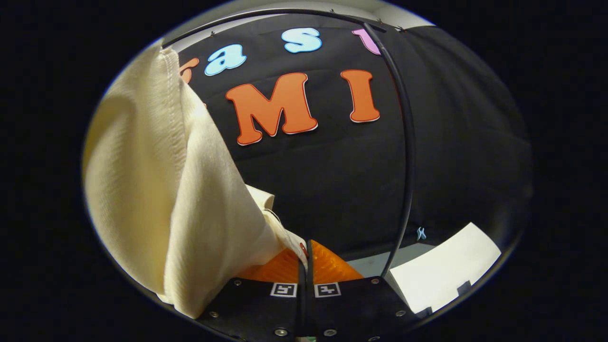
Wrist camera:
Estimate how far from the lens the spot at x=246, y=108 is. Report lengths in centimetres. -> 54.3
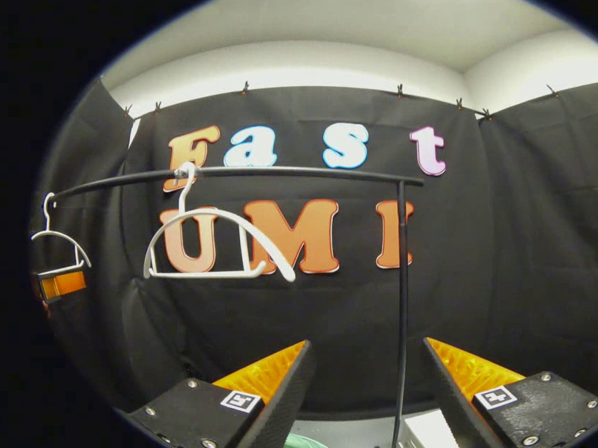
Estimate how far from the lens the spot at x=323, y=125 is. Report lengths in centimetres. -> 94.0
